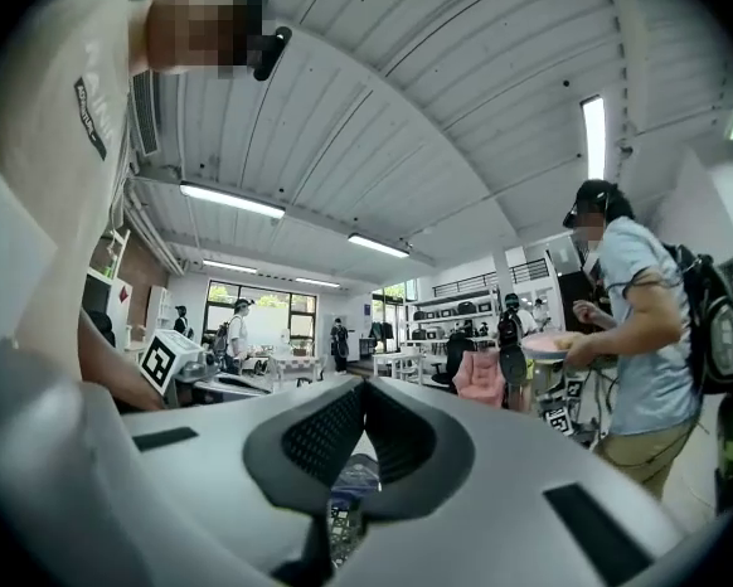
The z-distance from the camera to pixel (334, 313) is 565 centimeters.
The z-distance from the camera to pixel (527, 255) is 704 centimeters.
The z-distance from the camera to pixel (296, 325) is 547 centimeters.
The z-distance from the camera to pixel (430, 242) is 353 centimeters.
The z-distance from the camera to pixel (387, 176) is 200 centimeters.
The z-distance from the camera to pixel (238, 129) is 125 centimeters.
